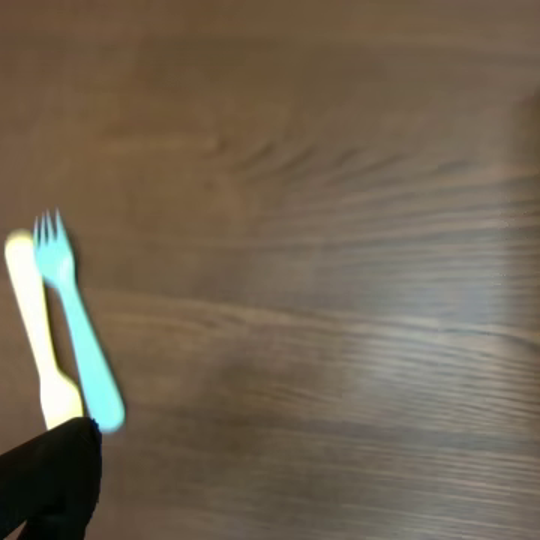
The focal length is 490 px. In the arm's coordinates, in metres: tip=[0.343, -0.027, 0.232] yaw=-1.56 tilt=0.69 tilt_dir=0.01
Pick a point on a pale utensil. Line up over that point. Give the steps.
Pale utensil: pixel (60, 398)
Going straight down, the gripper lands at: (342, 403)
Error right in the image ~ -0.185 m
Error up in the image ~ 0.001 m
Image right, in the arm's axes = (cos(yaw), sin(yaw)) = (cos(-1.56), sin(-1.56)) = (0.011, -1.000)
Image up, in the arm's axes = (-sin(yaw), cos(yaw)) = (1.000, 0.011)
Move = error right * image right + error up * image up = -0.185 * (0.011, -1.000) + 0.001 * (1.000, 0.011) = (-0.001, 0.185) m
Target = tip + move = (0.343, -0.027) + (-0.001, 0.185) = (0.342, 0.158) m
Length of the move = sqrt((-0.001)**2 + 0.185**2) = 0.185 m
Lined up to begin with (within 0.02 m)? 0.185 >= 0.02, so no
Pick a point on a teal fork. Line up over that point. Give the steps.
Teal fork: pixel (53, 249)
Going straight down, the gripper lands at: (342, 403)
Error right in the image ~ -0.200 m
Error up in the image ~ 0.100 m
Image right, in the arm's axes = (cos(yaw), sin(yaw)) = (cos(-1.56), sin(-1.56)) = (0.011, -1.000)
Image up, in the arm's axes = (-sin(yaw), cos(yaw)) = (1.000, 0.011)
Move = error right * image right + error up * image up = -0.200 * (0.011, -1.000) + 0.100 * (1.000, 0.011) = (0.098, 0.201) m
Target = tip + move = (0.343, -0.027) + (0.098, 0.201) = (0.441, 0.174) m
Length of the move = sqrt(0.098**2 + 0.201**2) = 0.224 m
Lined up to begin with (within 0.02 m)? 0.224 >= 0.02, so no
